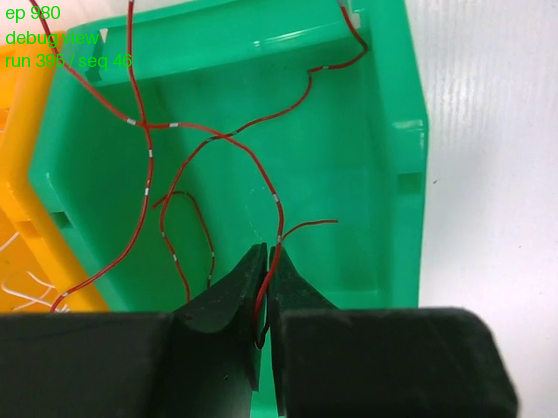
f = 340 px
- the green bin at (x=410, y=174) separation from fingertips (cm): 7.7
